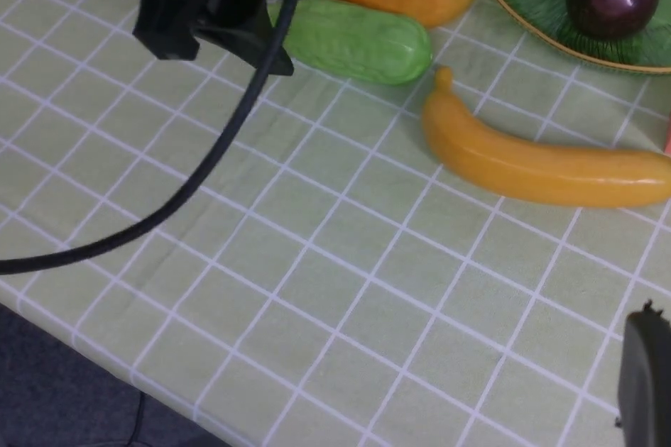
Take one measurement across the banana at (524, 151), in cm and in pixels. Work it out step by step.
True span ≈ 16.0 cm
Edges: (423, 111), (652, 203)
Apparent span = sqrt((652 - 423)^2 + (203 - 111)^2) = 247 px
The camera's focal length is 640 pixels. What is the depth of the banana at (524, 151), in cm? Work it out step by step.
Distance from the camera = focal length * true span / apparent span = 640 * 16.0 / 247 = 41.5 cm
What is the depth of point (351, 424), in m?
0.370
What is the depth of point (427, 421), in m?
0.369
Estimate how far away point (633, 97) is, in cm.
46.1
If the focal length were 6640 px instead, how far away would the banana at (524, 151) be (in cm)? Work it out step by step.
Distance from the camera = focal length * true span / apparent span = 6640 * 16.0 / 247 = 430.1 cm
